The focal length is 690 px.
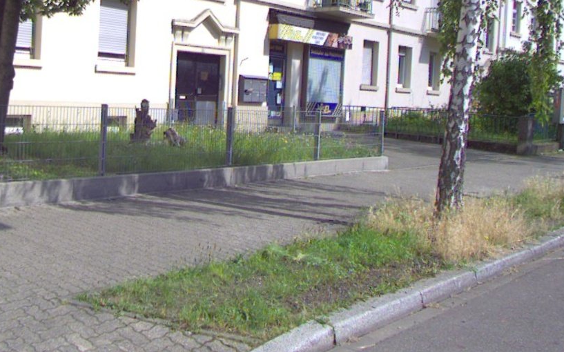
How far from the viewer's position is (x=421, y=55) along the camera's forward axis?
29307 mm

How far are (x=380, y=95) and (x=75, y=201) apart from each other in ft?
66.8

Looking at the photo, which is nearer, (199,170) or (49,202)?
(49,202)

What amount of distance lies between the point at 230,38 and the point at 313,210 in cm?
1160

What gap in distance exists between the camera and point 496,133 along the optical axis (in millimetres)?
23380

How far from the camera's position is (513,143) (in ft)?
71.1

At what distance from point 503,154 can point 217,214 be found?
1406 centimetres

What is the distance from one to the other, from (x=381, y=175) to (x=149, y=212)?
625 centimetres

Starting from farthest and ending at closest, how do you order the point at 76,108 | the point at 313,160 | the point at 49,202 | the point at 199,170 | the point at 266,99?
the point at 266,99, the point at 76,108, the point at 313,160, the point at 199,170, the point at 49,202

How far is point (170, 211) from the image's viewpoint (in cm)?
763

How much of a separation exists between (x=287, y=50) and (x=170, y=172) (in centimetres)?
1342

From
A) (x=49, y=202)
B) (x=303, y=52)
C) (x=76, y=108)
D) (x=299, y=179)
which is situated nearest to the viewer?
(x=49, y=202)

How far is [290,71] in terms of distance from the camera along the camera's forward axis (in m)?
22.1

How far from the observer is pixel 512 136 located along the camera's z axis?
880 inches

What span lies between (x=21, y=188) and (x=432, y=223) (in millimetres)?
4400

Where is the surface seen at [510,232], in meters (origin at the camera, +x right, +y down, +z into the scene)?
(2.35, 0.55, 8.12)

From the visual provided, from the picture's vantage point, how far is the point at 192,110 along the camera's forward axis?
1720 cm

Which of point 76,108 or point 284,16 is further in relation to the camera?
point 284,16

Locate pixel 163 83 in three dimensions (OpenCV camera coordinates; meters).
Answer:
(-3.00, -2.26, 17.27)

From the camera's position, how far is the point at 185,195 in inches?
344

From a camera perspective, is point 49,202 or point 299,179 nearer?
point 49,202

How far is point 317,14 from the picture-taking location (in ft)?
73.9

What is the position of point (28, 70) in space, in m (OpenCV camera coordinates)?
(-5.34, -2.14, 13.84)
